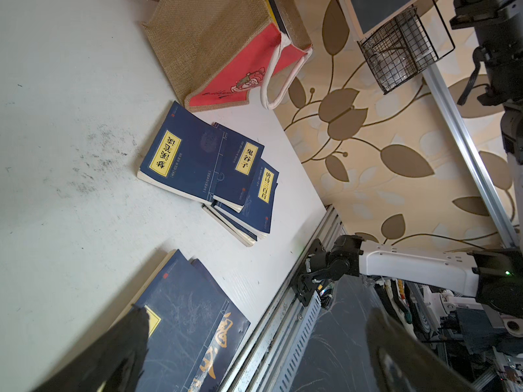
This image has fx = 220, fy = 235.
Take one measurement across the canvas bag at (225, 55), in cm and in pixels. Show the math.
Actual size ~ 32.3 cm
Edge pixels: (156, 55), (310, 55)
Size in pixels = 310 - 156 = 154 px
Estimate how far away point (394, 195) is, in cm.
70.9
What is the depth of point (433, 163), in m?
0.626
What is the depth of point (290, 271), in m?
0.536
